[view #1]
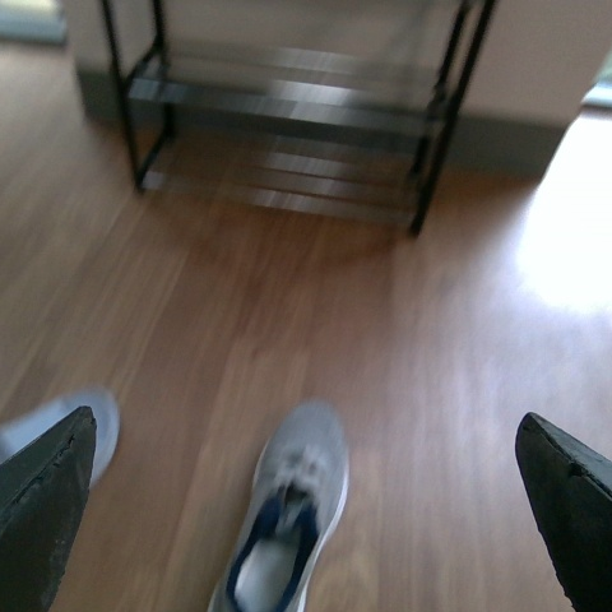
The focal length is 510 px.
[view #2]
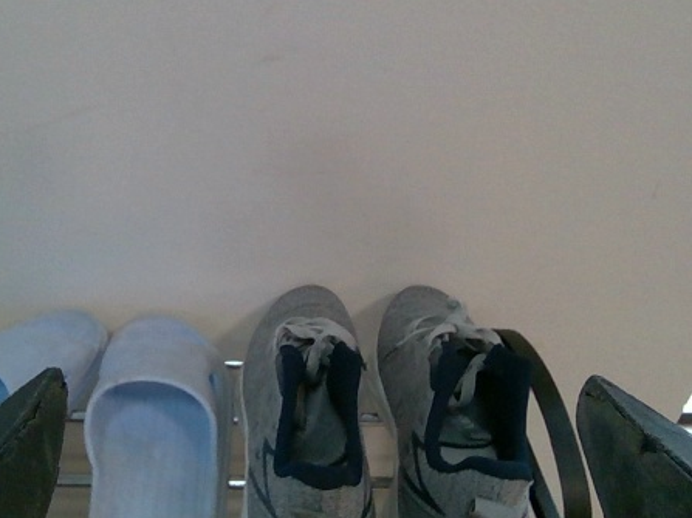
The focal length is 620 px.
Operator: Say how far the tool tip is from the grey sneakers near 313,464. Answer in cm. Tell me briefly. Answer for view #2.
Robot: 24.1 cm away.
